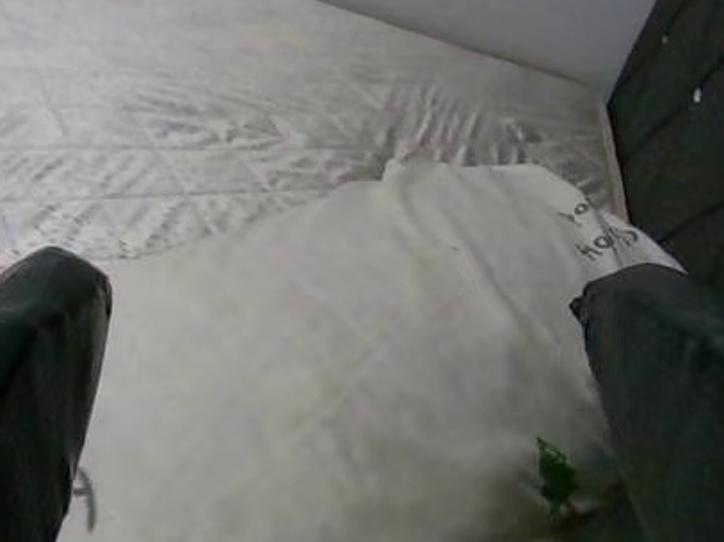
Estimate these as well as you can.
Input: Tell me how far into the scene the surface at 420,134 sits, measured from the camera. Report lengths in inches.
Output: Maybe 41.0 in.
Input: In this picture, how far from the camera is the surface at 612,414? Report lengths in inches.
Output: That's 4.0 in.
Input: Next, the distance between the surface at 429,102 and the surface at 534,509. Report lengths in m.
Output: About 0.833 m.
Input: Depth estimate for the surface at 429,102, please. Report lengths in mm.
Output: About 1142 mm from the camera.
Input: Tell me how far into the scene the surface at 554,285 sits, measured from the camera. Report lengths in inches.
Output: About 20.7 in.
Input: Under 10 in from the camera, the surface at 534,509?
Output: no
